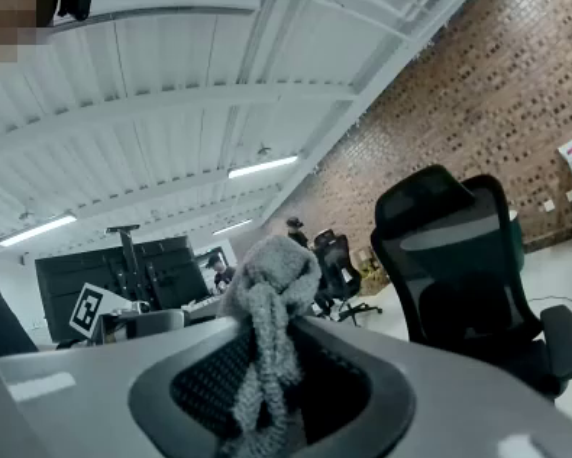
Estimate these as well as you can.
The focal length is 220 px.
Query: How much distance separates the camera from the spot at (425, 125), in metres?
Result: around 2.152 m
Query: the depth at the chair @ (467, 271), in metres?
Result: around 0.607 m
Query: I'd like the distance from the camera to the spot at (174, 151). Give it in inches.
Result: around 97.8 in
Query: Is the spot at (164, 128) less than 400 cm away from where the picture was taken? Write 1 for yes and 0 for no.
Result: 1
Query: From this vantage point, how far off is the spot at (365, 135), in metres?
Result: around 2.895 m
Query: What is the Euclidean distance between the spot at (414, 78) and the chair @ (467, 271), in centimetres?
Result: around 251.8 cm
